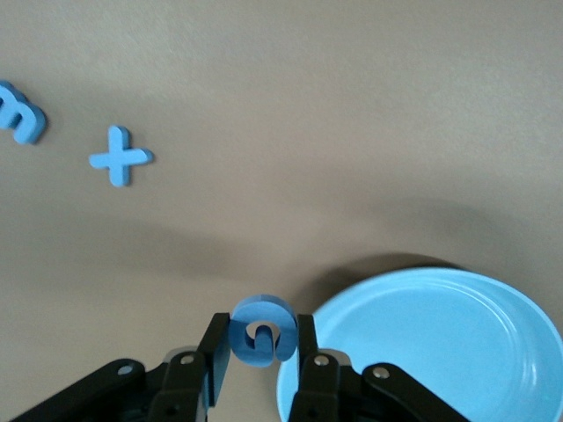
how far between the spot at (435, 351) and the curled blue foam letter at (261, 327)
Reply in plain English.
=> About 16.1 centimeters, straight-line.
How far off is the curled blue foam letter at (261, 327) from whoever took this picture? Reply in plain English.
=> Close to 15.7 centimeters.
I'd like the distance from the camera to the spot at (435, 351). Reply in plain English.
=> The spot at (435, 351) sits about 25.0 centimeters away.
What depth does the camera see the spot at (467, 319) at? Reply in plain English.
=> The camera is 24.1 centimeters from the spot at (467, 319).
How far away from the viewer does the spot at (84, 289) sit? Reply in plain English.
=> 25.3 centimeters from the camera.
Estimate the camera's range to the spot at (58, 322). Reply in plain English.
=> Roughly 26.2 centimeters.
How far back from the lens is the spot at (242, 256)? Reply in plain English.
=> About 24.0 centimeters from the camera.
